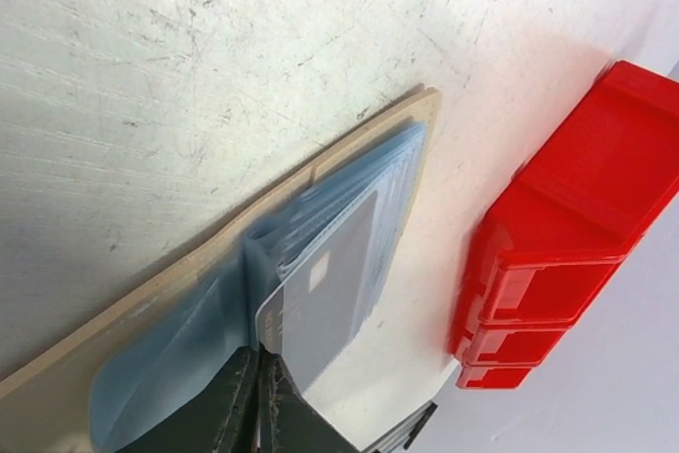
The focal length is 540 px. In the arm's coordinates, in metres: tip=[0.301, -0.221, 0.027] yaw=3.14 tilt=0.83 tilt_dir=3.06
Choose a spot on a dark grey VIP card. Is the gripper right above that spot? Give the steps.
Dark grey VIP card: pixel (305, 319)
Spot straight below the gripper: (236, 342)
Gap right in the image ≈ 0.023 m
Gap up in the image ≈ -0.006 m (as if seen from straight overhead; perspective puts the point's pixel above the landing spot)
Image right, in the arm's axes = (cos(yaw), sin(yaw)) = (cos(3.14), sin(3.14)) = (-1.000, 0.002)
Image up, in the arm's axes = (-sin(yaw), cos(yaw)) = (-0.002, -1.000)
Move = gap right · image right + gap up · image up = 0.023 · (-1.000, 0.002) + (-0.006) · (-0.002, -1.000) = (-0.023, 0.006) m
New position = tip + move = (0.301, -0.221) + (-0.023, 0.006) = (0.278, -0.215) m
Length of the move = √((-0.023)² + 0.006²) = 0.024 m
Lined up (within 0.02 m)? 0.024 ≥ 0.02, so no
